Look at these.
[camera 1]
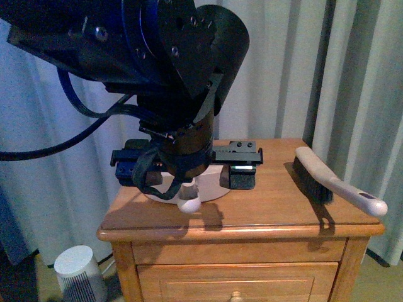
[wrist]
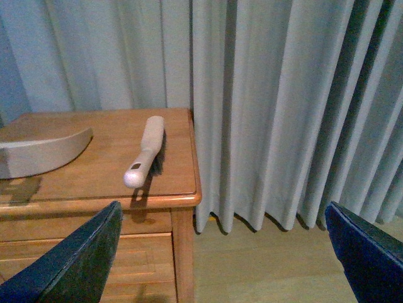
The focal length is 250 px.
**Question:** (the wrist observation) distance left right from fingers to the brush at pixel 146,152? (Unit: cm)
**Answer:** left 9.6 centimeters

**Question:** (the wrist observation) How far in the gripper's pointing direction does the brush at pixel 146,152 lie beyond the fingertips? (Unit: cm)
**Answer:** 27.0 centimeters

